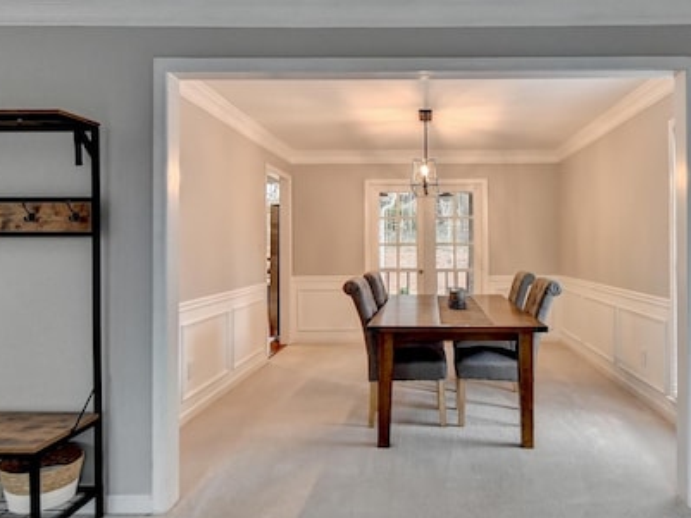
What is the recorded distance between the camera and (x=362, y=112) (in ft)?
15.3

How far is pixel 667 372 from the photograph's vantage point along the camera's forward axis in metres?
3.60

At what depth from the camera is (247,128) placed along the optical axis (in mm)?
5097

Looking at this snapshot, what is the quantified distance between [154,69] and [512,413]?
3.00m

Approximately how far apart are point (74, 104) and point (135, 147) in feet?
1.09

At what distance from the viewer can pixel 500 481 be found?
274cm

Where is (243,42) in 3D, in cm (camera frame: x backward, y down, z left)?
(-261, -97, 44)

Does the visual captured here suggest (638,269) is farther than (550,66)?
Yes

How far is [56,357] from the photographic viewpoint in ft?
8.85

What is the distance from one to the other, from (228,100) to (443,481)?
3.13m

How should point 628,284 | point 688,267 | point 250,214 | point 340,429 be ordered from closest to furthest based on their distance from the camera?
point 688,267 < point 340,429 < point 628,284 < point 250,214

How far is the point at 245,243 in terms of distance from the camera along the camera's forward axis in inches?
205

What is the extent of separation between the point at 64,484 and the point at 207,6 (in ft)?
6.86

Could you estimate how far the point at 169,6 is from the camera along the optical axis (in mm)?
2611

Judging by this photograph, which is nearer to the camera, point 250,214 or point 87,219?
point 87,219

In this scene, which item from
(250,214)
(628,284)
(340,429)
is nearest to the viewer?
(340,429)

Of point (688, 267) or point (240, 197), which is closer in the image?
point (688, 267)

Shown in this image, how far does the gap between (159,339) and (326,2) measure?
1.66 meters

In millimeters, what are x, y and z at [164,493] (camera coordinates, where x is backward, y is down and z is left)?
(-2639, 1036, 785)

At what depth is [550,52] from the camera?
95.9 inches

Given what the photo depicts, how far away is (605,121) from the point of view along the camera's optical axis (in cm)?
471

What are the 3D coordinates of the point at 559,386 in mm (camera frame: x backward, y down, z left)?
(-4491, 1048, -1758)

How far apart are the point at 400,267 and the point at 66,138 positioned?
4.65m
